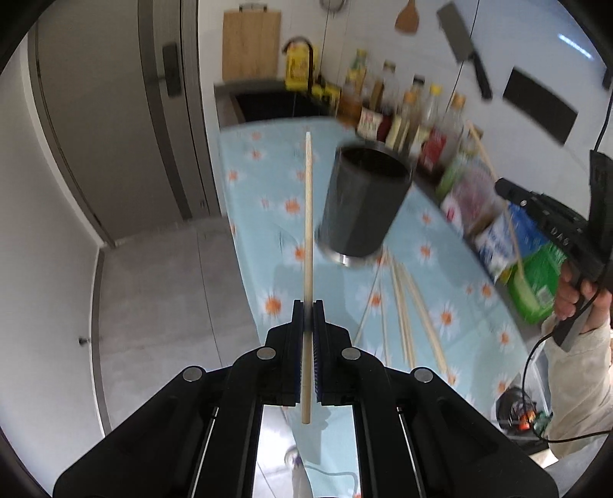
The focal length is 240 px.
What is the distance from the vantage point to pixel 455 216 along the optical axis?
0.445 meters

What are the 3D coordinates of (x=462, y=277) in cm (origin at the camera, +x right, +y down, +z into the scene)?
(30.1, 5.5, 38.0)

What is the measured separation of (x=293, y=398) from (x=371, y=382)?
2.5 cm

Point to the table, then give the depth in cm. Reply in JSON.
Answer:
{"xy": [245, 161], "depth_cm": 52.0}

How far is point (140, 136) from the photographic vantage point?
0.888 m

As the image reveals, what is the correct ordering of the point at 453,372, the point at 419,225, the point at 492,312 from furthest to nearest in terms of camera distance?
the point at 419,225 > the point at 492,312 > the point at 453,372

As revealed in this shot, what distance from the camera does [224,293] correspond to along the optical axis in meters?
1.240

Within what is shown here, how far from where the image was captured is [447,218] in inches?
18.44

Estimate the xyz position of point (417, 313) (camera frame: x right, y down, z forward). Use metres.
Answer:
(0.174, 0.100, 0.331)

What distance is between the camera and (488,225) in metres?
0.408

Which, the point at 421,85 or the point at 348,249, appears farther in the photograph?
the point at 421,85

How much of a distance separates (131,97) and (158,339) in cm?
124.5

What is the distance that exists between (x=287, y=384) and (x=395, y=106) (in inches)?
27.99

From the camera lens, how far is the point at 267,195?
453 millimetres

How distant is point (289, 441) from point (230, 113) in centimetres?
135.0

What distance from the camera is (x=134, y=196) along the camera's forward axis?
113.7 cm

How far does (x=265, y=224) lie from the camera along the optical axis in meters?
0.408

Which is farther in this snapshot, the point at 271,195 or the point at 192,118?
the point at 192,118
